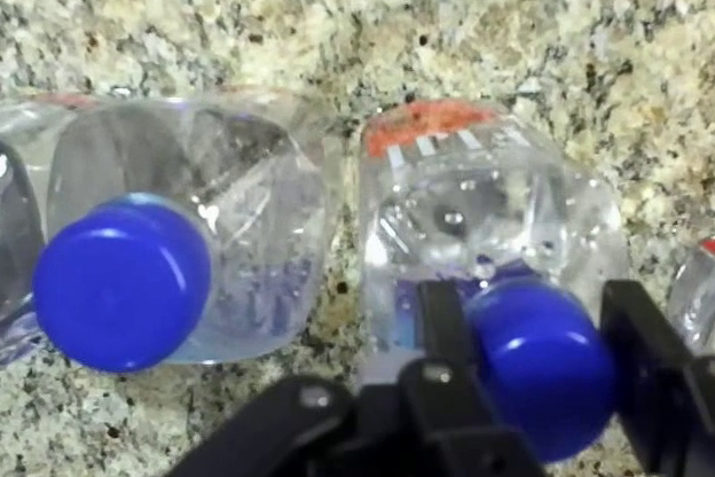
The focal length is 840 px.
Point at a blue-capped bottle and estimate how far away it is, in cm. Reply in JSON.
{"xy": [179, 273], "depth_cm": 14.4}
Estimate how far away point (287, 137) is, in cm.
19.9
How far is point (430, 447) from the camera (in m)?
0.10
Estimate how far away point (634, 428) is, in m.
0.15
